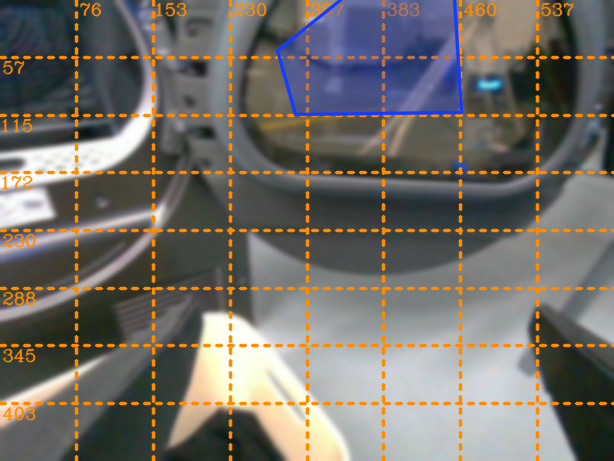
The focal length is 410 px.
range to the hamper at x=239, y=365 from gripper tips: 0.443 metres
